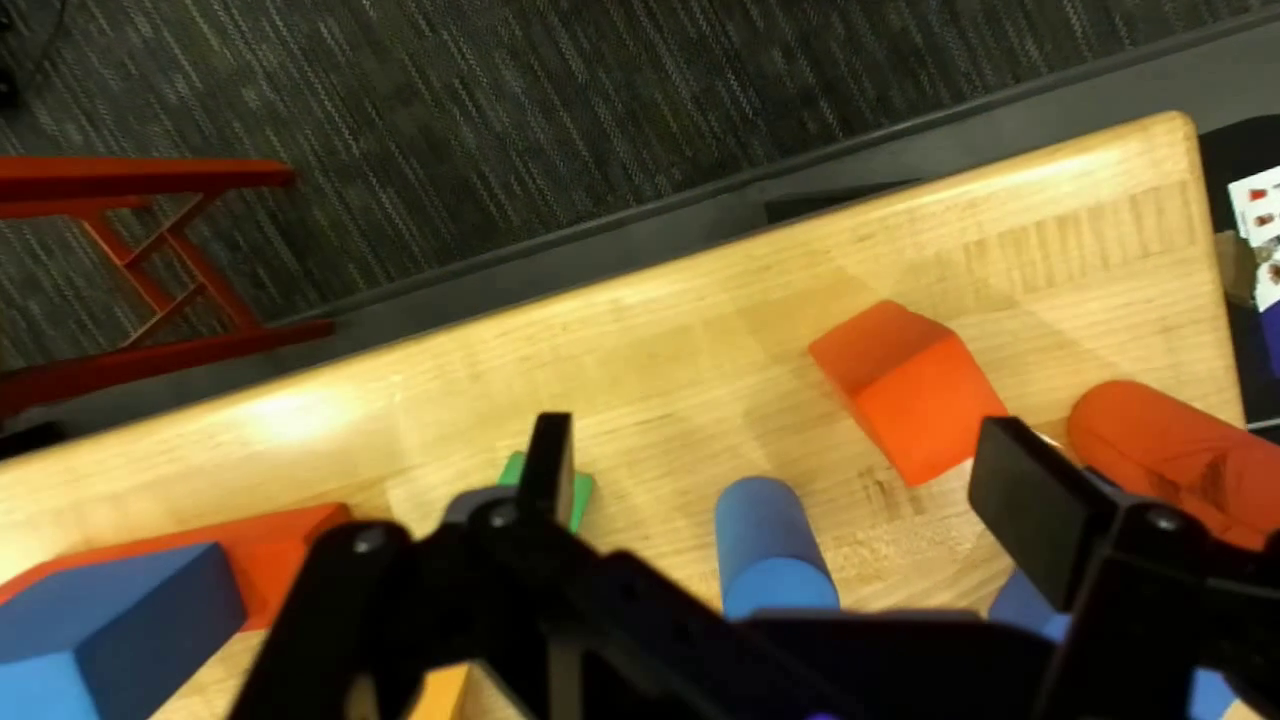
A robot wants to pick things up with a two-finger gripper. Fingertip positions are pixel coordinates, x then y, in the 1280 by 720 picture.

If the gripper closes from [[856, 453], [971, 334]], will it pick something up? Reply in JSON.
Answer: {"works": true}

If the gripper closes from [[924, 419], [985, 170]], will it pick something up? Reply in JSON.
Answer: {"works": false, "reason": "finger_hits_object"}

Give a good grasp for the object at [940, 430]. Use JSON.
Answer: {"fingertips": [[829, 432], [982, 338]]}

